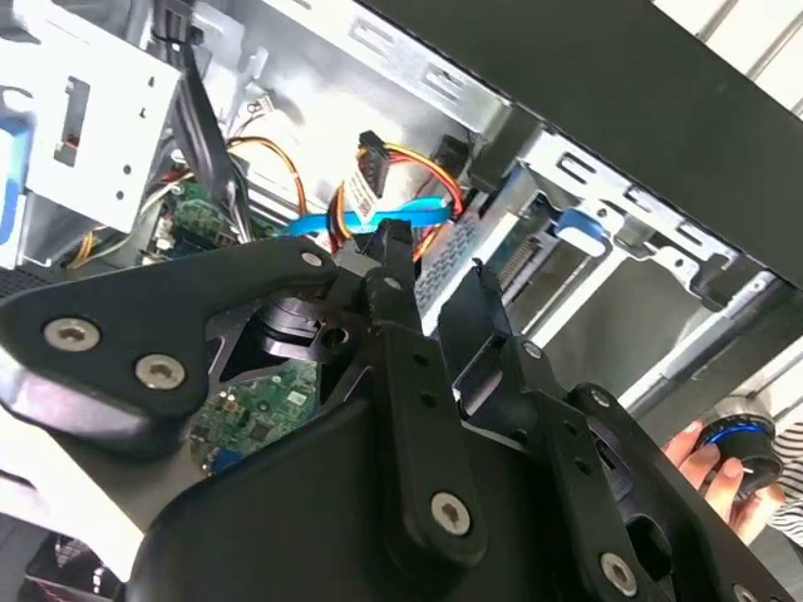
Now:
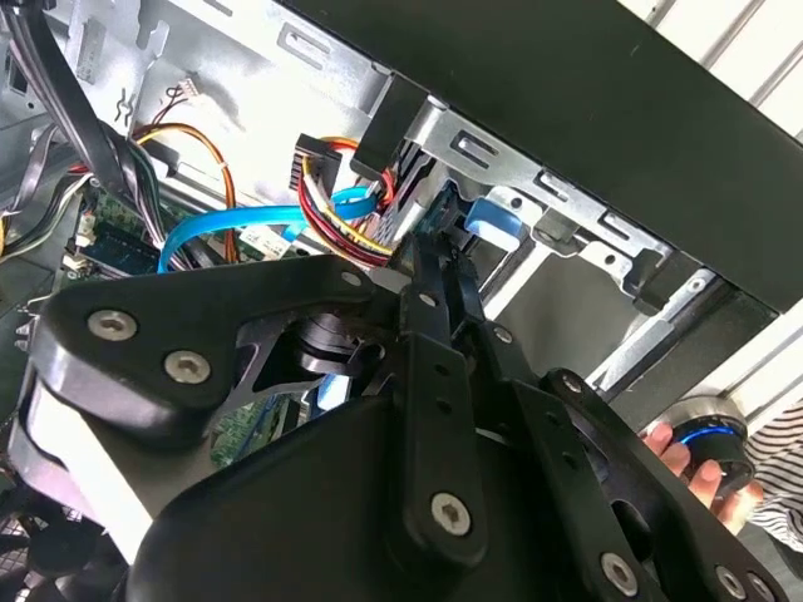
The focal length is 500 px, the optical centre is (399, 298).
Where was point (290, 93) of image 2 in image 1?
[358, 109]
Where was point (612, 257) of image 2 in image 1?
[681, 261]
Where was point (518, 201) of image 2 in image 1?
[604, 211]
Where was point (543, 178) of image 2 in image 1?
[632, 192]
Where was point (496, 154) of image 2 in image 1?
[594, 173]
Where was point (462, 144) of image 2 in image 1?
[565, 164]
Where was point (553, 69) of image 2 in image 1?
[651, 103]
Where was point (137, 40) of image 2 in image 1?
[238, 65]
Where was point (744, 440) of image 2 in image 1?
[772, 439]
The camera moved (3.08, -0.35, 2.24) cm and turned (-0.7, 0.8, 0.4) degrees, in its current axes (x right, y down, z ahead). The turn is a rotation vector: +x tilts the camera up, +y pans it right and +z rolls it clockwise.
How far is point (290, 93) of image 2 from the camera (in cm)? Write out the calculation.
In image 1: (358, 109)
Lens distortion: small
Without the rotation = (358, 109) rotated by (0.7, -0.8, -0.4) degrees = (349, 102)
Disparity in x = 349 − 290 = 59 px
Pixels from centre = 349 − 399 = -50 px
Depth = (focal length × move right − pixels from centre × move ahead) / disparity = (500 × 3.08 − (-50) × 2.24) / 59 = (1540 − (-112)) / 59 = 1652 / 59 = 28.0 cm
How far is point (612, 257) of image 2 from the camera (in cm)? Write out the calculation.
In image 1: (681, 261)
Lens distortion: small
Without the rotation = (681, 261) rotated by (0.7, -0.8, -0.4) degrees = (672, 253)
Disparity in x = 672 − 612 = 60 px
Pixels from centre = 672 − 399 = 273 px
Depth = (focal length × move right − pixels from centre × move ahead) / disparity = (500 × 3.08 − 273 × 2.24) / 60 = (1540 − 611.52) / 60 = 928.48 / 60 = 15.5 cm
